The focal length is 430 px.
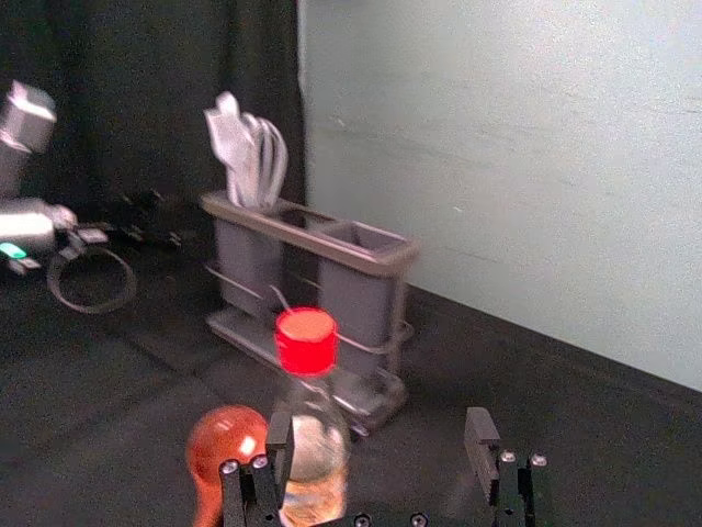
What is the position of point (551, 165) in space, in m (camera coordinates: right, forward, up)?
(0.352, 0.753, 0.174)

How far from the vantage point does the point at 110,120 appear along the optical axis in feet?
2.578

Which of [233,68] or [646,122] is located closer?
[646,122]

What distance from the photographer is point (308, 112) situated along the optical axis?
1.053 meters

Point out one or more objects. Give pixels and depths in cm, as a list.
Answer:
- bottle [307, 345]: 21.0 cm

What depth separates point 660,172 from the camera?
25.90 inches

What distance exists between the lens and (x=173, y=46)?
808mm

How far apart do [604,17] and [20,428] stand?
2.905ft

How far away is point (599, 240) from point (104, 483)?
775mm

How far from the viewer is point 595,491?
0.340 m

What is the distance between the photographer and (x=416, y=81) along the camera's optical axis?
2.799ft

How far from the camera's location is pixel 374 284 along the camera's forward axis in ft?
1.117

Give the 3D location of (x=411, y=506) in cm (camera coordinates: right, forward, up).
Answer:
(4.7, 32.5, -18.3)

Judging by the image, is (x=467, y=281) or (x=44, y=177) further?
(x=467, y=281)

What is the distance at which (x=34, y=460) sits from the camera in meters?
0.346

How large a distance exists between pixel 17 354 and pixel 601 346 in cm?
89.3

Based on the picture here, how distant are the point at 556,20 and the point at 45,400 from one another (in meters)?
0.850
